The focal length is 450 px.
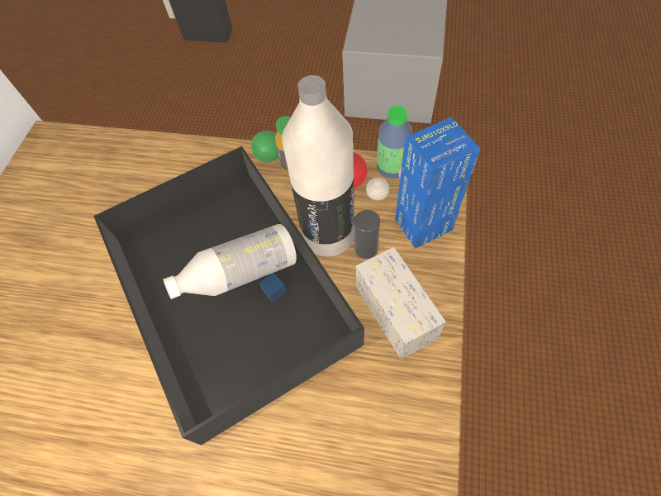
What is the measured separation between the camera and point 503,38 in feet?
7.701

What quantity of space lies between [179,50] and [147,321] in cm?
219.4

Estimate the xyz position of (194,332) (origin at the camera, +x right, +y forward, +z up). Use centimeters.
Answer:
(-20.5, 68.6, -12.8)

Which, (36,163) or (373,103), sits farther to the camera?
(373,103)

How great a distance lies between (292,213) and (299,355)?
0.821 ft

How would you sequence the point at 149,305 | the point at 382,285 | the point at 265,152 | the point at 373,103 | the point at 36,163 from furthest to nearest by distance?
the point at 373,103, the point at 36,163, the point at 265,152, the point at 149,305, the point at 382,285

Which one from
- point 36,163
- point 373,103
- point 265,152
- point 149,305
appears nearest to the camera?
point 149,305

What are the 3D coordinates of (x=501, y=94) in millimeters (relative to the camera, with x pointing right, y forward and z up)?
(808, 2151, 726)

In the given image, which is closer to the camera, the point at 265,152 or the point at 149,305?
the point at 149,305

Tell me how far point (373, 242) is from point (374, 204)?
0.379 feet

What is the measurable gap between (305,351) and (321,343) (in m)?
0.027

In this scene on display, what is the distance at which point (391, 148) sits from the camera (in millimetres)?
745

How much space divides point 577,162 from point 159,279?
1834 millimetres

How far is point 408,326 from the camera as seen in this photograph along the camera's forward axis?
59.9 cm

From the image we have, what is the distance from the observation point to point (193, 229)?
0.778 meters

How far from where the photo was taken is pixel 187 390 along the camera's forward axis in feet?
2.113

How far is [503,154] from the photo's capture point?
1.975 metres

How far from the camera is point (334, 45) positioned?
7.855ft

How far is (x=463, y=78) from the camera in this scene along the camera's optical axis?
7.272ft

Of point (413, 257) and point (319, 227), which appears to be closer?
point (319, 227)

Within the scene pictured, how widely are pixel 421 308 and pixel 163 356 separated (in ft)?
1.215

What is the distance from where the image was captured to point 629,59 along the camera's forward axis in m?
2.220

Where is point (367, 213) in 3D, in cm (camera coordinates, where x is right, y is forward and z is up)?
(5.5, 67.7, 5.1)
